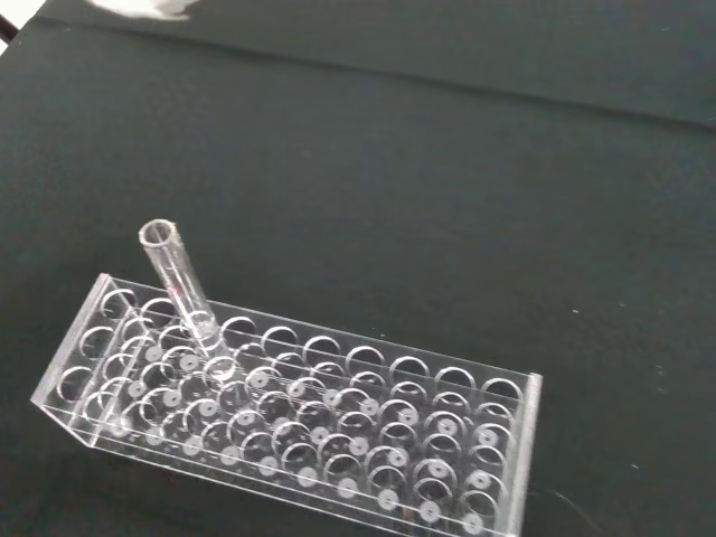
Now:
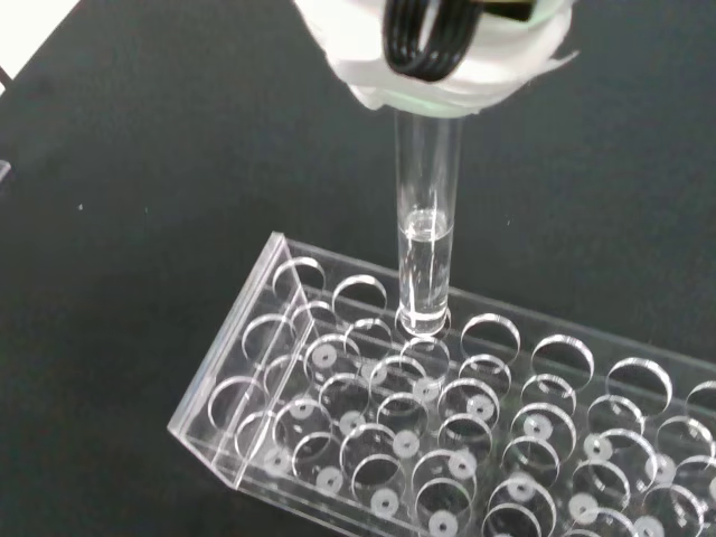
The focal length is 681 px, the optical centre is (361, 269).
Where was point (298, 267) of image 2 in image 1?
[124, 295]
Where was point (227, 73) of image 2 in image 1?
[86, 149]
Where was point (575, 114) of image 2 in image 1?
[338, 173]
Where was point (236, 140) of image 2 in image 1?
[93, 201]
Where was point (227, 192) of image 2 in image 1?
[86, 241]
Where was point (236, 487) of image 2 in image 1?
[92, 446]
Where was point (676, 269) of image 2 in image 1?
[392, 278]
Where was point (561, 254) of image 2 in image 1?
[320, 273]
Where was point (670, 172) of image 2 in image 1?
[396, 213]
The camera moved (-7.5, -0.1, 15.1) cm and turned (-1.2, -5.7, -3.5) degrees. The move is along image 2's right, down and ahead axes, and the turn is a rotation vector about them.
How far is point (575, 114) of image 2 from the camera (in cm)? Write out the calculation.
In image 1: (338, 173)
Lens distortion: small
Corrected for the turn = (338, 173) rotated by (1.2, 5.7, 3.5) degrees = (412, 159)
Disparity in x = 412 - 575 = -163 px
Pixels from centre = 412 - 361 = 51 px
Depth = (focal length × move right - pixels from centre × move ahead) / disparity = (681 × (-7.5) - 51 × 15.1) / (-163) = (-5107.5 - 770.1) / (-163) = -5877.6 / (-163) = 36.1 cm
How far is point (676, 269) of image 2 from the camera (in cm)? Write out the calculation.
In image 1: (392, 278)
Lens distortion: small
Corrected for the turn = (392, 278) rotated by (1.2, 5.7, 3.5) degrees = (460, 268)
Disparity in x = 460 - 676 = -216 px
Pixels from centre = 460 - 361 = 99 px
Depth = (focal length × move right - pixels from centre × move ahead) / disparity = (681 × (-7.5) - 99 × 15.1) / (-216) = (-5107.5 - 1494.9) / (-216) = -6602.4 / (-216) = 30.6 cm
